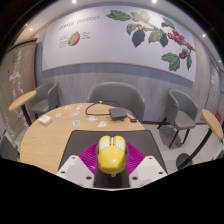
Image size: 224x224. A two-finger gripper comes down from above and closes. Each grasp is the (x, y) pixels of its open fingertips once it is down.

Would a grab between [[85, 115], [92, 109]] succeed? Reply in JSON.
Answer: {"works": false, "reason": "slips"}

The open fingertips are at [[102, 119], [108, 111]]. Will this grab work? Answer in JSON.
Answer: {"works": true}

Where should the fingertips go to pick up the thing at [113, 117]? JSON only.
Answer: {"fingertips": [[107, 113], [113, 122]]}

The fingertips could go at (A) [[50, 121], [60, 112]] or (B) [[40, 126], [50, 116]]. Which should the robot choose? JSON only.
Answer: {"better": "B", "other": "finger_hits_object"}

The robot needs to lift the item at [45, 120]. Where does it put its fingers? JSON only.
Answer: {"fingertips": [[43, 128], [53, 117]]}

